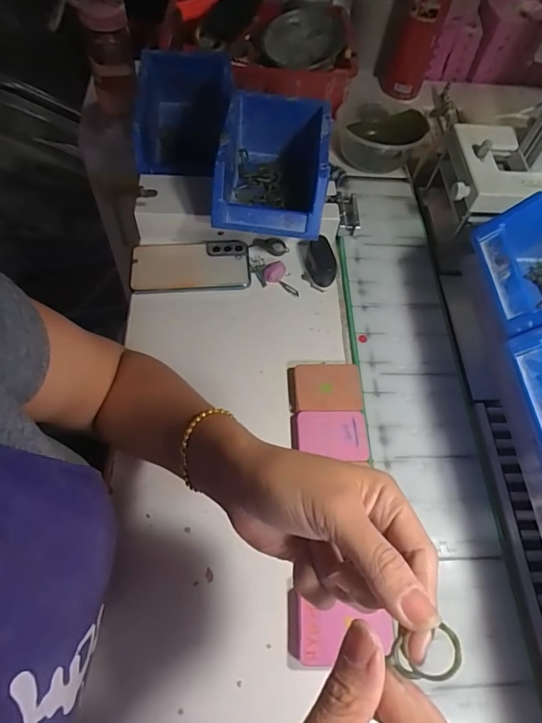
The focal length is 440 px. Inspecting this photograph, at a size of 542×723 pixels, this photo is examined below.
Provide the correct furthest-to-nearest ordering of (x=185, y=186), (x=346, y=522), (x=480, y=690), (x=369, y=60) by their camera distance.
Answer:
(x=369, y=60) > (x=185, y=186) > (x=480, y=690) > (x=346, y=522)

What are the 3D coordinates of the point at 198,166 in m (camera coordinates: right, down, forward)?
(-0.095, -0.257, 0.581)

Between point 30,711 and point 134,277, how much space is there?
42.5 cm

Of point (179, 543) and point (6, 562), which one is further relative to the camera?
point (179, 543)

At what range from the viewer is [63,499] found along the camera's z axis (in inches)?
11.08

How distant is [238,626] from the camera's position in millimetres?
378

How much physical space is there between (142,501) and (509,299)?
1.252 ft

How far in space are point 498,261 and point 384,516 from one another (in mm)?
288

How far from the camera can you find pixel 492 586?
1.307ft

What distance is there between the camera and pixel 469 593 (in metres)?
0.394

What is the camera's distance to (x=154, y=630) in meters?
0.375

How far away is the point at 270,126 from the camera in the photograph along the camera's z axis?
596mm

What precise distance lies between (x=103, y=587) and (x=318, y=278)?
1.318 ft

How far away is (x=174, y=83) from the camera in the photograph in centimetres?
65.7

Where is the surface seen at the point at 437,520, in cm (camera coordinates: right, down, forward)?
(15.9, 15.2, 42.2)

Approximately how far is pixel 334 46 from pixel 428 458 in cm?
60.1

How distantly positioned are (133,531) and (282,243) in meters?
0.385

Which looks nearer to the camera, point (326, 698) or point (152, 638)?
point (326, 698)

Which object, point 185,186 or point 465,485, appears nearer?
point 465,485

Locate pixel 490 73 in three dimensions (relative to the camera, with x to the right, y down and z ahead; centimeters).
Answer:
(39.3, -51.5, 78.8)

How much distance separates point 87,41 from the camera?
0.784 metres

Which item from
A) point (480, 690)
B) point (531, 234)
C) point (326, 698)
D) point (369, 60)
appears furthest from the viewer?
point (369, 60)

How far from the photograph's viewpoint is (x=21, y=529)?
0.250m
